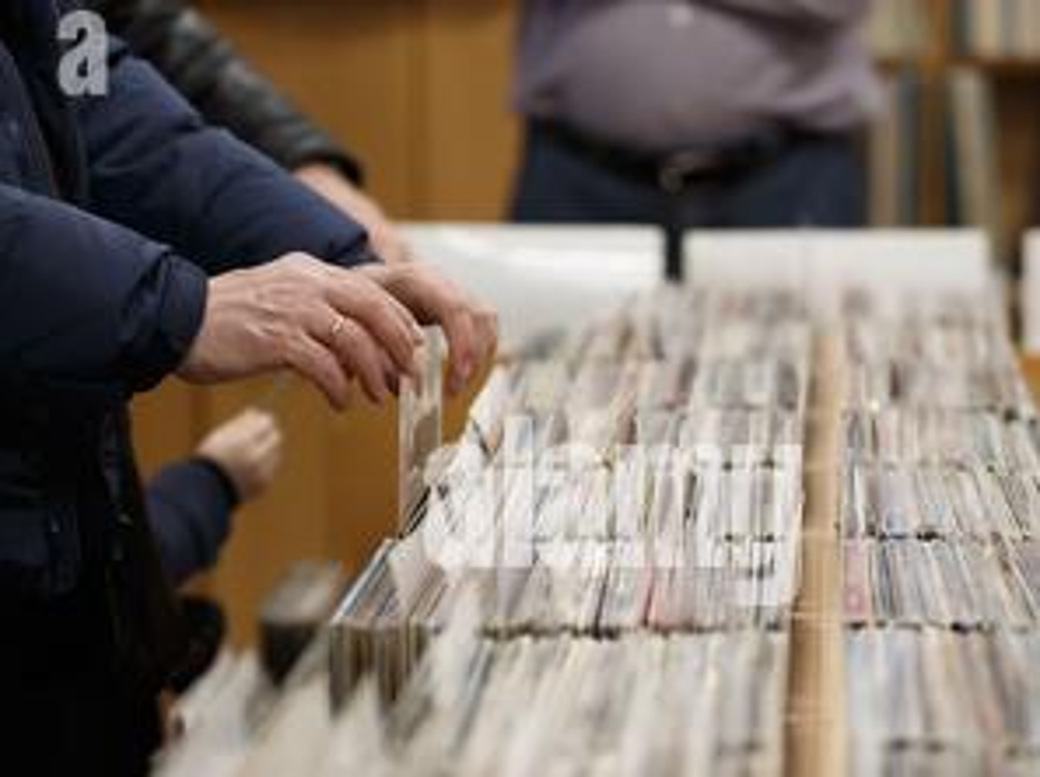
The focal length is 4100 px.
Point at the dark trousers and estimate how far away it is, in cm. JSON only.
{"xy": [705, 201], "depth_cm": 465.0}
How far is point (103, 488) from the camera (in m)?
3.09
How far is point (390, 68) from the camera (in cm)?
551.7
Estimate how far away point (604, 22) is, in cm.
459.8
